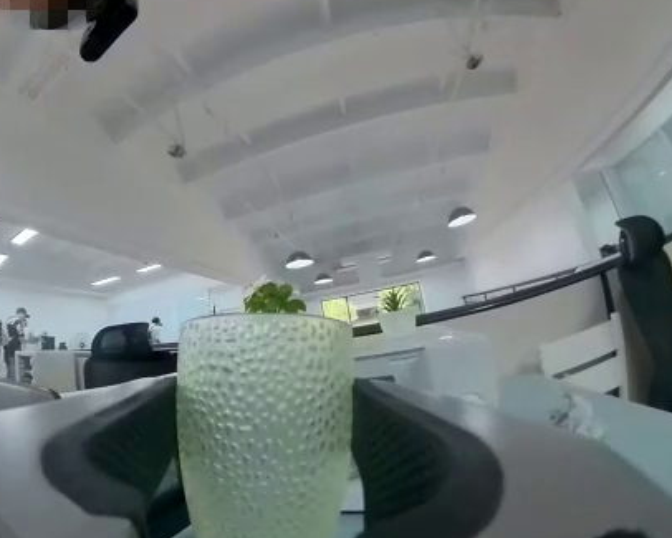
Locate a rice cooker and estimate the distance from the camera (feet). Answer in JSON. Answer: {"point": null, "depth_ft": null}
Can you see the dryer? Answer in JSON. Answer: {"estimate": false}
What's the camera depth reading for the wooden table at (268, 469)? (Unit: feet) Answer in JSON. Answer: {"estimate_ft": null}
